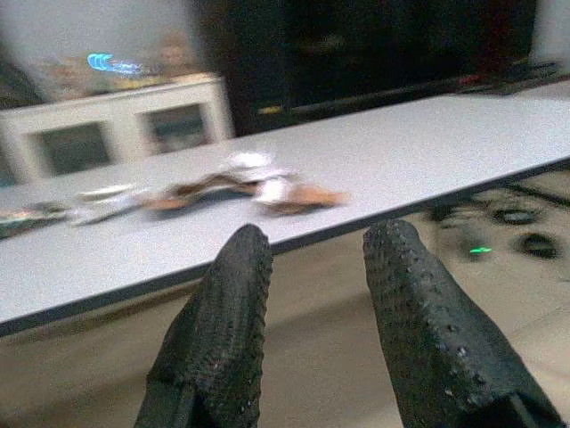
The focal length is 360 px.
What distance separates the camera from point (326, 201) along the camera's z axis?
0.48 meters

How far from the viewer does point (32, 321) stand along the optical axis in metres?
0.35

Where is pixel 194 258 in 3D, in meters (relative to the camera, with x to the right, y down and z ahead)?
(-0.105, 0.052, 0.407)

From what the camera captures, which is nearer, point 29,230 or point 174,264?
point 174,264

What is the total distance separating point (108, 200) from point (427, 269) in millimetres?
614

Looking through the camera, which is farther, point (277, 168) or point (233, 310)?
point (277, 168)

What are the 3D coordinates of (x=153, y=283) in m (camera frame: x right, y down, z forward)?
(-0.143, 0.077, 0.383)

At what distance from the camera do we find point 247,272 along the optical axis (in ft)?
0.25

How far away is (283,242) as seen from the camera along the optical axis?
0.42 meters

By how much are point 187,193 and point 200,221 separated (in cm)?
8.1

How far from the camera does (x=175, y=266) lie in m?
0.40

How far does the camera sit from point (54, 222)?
0.59 metres

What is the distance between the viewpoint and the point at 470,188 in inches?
19.48

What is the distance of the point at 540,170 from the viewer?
53.1 centimetres

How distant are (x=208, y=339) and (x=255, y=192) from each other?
51.6cm

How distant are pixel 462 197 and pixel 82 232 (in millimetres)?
548

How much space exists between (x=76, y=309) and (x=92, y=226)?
21.5cm

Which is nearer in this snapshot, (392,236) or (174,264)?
(392,236)

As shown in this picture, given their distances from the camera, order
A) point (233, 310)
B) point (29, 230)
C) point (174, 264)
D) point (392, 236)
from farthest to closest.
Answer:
point (29, 230) > point (174, 264) > point (392, 236) > point (233, 310)

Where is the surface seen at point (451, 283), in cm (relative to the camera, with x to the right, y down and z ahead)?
(3.1, 1.3, 6.7)

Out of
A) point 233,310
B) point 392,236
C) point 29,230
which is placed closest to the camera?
point 233,310

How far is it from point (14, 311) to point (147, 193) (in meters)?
0.34

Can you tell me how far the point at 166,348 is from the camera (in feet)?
0.21
